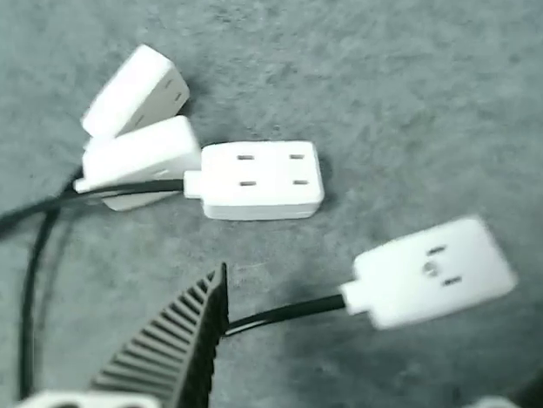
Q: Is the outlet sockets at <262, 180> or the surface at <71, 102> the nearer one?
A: the outlet sockets at <262, 180>
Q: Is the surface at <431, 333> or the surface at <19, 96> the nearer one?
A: the surface at <431, 333>
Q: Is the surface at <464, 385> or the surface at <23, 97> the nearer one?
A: the surface at <464, 385>
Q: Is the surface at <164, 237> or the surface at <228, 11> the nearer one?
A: the surface at <164, 237>
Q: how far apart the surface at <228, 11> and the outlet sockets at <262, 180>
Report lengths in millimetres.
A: 134 millimeters
